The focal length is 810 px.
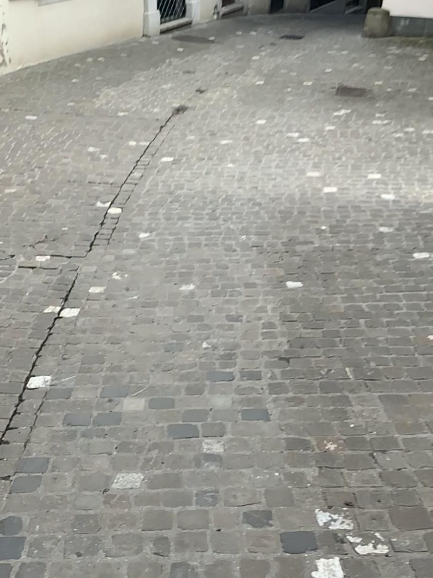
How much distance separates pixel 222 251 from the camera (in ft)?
15.9

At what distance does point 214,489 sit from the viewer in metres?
2.57

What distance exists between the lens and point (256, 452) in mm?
2779

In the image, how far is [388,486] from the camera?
2574mm

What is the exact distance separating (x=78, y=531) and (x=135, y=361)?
3.95 feet

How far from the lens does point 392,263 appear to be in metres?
4.63

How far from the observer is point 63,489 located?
2571 mm

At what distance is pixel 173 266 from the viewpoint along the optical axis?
15.2ft

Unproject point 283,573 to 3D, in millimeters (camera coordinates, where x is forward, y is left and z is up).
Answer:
(2181, -180, -770)

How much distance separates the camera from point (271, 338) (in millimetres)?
3676

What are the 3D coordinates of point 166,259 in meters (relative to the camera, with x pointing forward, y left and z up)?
(4.74, 0.30, 0.18)

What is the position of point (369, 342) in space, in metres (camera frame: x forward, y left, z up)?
(3.64, -0.68, -0.24)

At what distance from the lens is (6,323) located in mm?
3824
